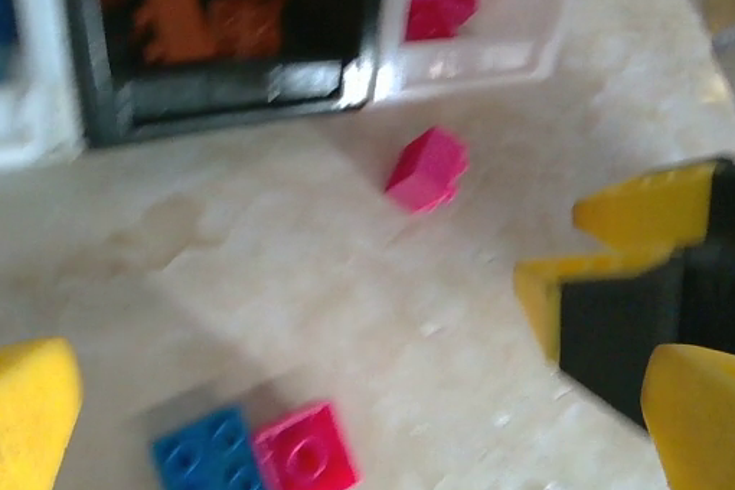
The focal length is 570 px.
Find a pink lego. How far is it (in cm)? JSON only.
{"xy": [428, 170], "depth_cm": 26.0}
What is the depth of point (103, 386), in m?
0.205
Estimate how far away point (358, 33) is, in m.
0.239
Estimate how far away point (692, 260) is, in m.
0.164
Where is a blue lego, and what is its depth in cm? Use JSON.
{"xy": [203, 461], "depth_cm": 19.3}
